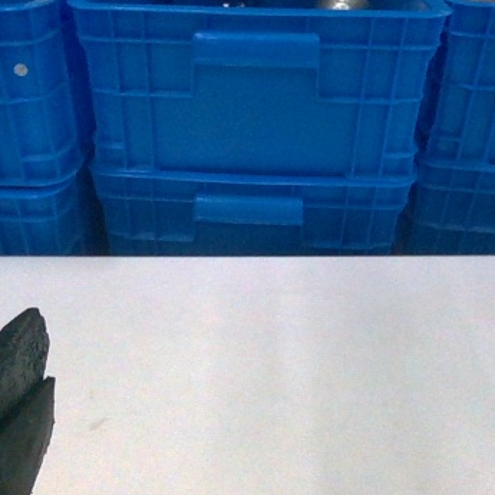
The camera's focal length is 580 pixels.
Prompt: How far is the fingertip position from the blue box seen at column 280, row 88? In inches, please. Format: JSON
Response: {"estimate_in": 16.1}

